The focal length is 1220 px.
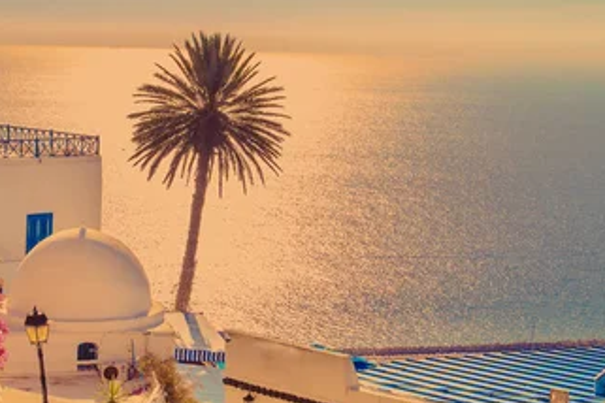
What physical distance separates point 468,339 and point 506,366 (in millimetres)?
47903

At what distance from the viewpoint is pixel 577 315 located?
7515 cm

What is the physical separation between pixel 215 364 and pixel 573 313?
51.2m

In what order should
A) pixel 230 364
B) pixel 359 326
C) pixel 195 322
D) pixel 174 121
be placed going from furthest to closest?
pixel 359 326
pixel 174 121
pixel 195 322
pixel 230 364

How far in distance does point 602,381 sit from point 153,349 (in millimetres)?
10813

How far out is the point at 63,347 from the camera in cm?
2398

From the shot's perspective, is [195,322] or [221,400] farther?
[195,322]

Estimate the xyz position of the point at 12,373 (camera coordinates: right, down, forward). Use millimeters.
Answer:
(-5769, 3435, 24169)

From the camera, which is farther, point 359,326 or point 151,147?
point 359,326

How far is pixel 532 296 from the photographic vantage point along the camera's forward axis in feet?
265

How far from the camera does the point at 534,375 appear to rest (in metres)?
20.3

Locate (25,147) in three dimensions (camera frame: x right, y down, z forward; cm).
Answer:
(-813, -157, 3544)

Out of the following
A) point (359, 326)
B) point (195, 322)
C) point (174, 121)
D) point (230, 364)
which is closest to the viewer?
point (230, 364)

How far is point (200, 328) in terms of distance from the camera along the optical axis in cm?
3221

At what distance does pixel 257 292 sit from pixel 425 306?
10.7 m

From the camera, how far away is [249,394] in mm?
14752

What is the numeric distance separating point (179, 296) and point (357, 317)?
31296 mm

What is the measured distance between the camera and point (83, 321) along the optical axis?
957 inches

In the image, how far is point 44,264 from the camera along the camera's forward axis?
975 inches

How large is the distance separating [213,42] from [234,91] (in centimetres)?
176

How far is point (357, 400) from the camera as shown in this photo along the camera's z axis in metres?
13.9

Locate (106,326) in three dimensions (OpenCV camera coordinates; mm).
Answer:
(-3915, 2507, 24367)
